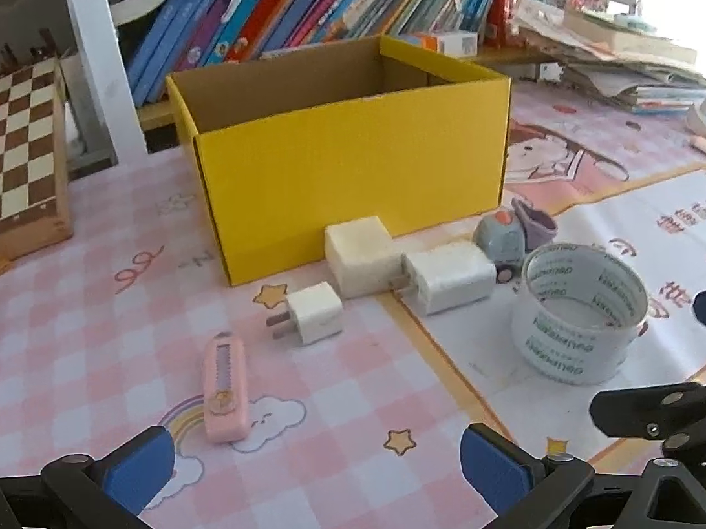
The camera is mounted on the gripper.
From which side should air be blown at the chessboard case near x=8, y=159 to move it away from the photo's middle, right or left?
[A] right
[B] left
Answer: A
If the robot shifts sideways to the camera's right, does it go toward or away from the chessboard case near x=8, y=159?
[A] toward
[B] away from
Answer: B
